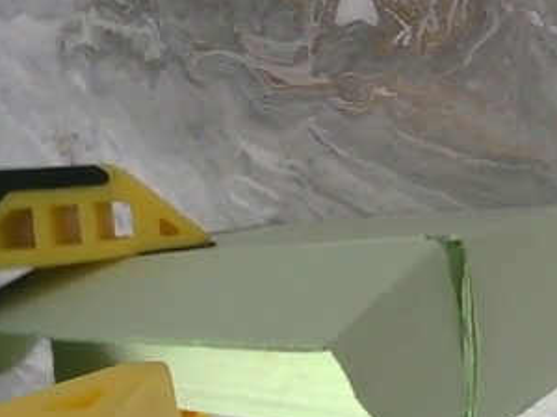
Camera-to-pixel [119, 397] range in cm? 8.5
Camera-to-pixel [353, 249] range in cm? 15.2
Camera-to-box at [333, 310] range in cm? 13.1
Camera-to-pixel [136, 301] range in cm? 17.6
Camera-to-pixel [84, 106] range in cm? 41.9
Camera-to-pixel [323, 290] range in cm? 14.0
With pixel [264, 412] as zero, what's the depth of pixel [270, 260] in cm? 2.7
